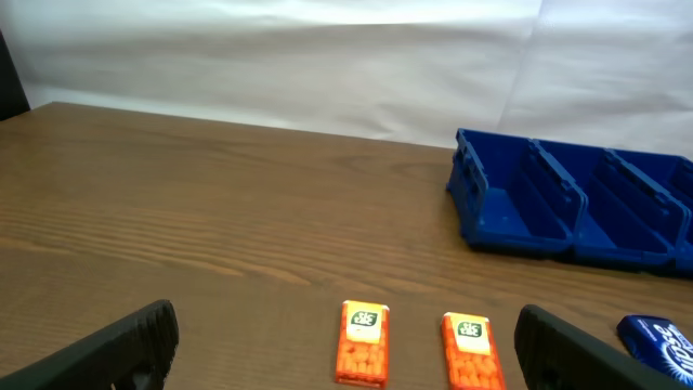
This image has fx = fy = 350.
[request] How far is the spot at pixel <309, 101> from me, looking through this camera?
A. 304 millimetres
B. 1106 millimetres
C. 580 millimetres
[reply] C. 580 millimetres
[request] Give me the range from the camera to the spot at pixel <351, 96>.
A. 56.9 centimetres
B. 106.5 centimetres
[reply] A. 56.9 centimetres
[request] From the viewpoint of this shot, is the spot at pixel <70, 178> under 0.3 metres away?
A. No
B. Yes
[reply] A. No
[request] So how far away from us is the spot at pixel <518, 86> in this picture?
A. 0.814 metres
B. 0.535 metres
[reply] B. 0.535 metres
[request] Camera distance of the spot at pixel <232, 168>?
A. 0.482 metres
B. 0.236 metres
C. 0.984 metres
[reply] A. 0.482 metres
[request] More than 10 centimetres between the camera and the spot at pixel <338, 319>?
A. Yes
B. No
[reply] A. Yes
